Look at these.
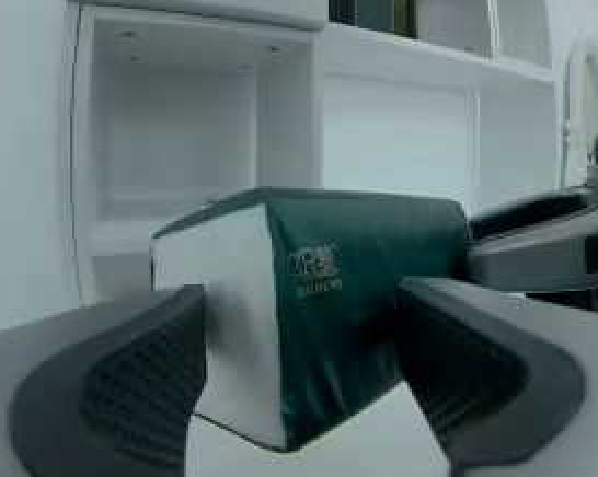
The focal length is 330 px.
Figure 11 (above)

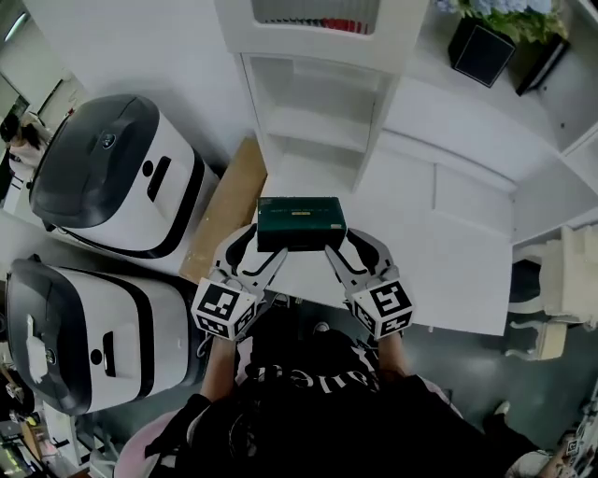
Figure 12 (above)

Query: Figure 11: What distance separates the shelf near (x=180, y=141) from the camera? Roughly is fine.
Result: 56 cm
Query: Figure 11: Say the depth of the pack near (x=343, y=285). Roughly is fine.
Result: 12 cm
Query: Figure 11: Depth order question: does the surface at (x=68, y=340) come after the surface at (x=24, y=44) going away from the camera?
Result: no
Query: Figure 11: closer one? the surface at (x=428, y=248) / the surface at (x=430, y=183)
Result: the surface at (x=428, y=248)
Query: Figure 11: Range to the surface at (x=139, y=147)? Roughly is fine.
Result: 53 cm
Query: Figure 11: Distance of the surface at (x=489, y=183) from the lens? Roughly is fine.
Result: 92 cm
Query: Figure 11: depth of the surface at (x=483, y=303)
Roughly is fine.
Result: 10 cm
